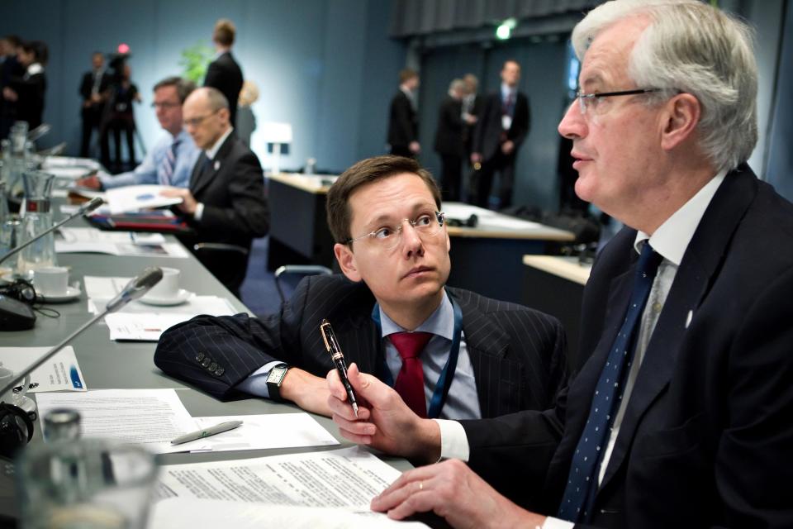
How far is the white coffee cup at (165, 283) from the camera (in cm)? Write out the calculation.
Edge pixels: (143, 296), (179, 270)
True size ≈ 13.2 cm
Size in the image = sqrt((179 - 143)^2 + (296 - 270)^2) = 44 px
Focal length ≈ 830 px
Distance = focal length * true size / size in the image = 830 * 13.2 / 44 = 249.0 cm
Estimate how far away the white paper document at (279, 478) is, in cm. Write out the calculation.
Edge pixels: (161, 468), (391, 482)
True size ≈ 34.9 cm
Size in the image = sqrt((391 - 161)^2 + (482 - 468)^2) = 230 px
Distance = focal length * true size / size in the image = 830 * 34.9 / 230 = 125.9 cm
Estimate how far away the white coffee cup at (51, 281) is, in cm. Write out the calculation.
Edge pixels: (32, 281), (68, 281)
True size ≈ 10.5 cm
Size in the image = 68 - 32 = 36 px
Distance = focal length * true size / size in the image = 830 * 10.5 / 36 = 242.1 cm
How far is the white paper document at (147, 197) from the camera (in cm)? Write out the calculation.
Edge pixels: (107, 208), (181, 198)
True size ≈ 37.2 cm
Size in the image = sqrt((181 - 107)^2 + (208 - 198)^2) = 75 px
Distance = focal length * true size / size in the image = 830 * 37.2 / 75 = 411.7 cm
